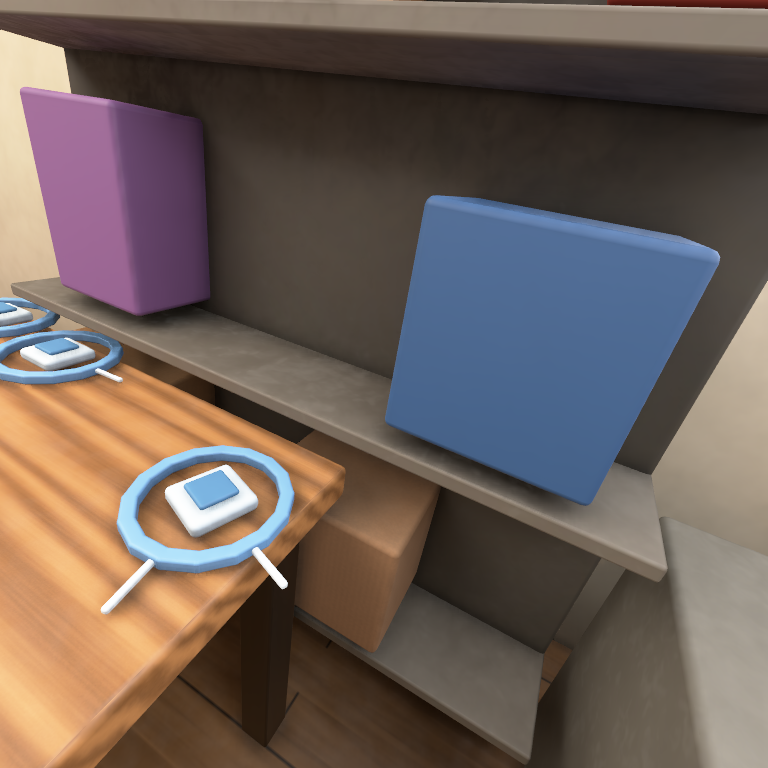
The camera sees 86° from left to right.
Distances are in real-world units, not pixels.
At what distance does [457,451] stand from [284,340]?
43.7 centimetres

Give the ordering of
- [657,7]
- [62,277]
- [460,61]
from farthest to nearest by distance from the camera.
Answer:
[62,277] > [460,61] > [657,7]

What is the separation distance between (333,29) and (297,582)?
779mm

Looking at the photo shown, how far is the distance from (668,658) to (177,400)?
0.81 m

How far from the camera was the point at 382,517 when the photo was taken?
25.48 inches

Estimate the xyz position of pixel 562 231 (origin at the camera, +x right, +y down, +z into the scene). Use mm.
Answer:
(159, -136, 362)

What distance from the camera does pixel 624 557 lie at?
0.44 meters

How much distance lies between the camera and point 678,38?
0.933ft

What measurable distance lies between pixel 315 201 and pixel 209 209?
23.9 cm

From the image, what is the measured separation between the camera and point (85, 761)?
12.46 inches

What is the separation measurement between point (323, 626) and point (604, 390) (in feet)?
2.20

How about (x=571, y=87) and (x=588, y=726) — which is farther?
(x=588, y=726)

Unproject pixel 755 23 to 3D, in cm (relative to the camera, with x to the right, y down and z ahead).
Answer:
(24.3, -23.6, 26.6)

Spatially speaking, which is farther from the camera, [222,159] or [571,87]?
[222,159]

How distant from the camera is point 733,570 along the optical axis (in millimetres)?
610

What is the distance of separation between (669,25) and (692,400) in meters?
0.41

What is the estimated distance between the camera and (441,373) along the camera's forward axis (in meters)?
0.47

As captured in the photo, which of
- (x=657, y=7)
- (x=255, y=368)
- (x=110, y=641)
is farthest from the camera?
(x=255, y=368)

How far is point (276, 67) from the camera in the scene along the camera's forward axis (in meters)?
0.60

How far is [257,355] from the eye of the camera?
28.01 inches

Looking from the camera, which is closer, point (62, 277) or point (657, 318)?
point (657, 318)

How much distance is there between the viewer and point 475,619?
825 millimetres

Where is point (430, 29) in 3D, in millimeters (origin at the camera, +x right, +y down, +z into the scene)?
(40, -303, 348)
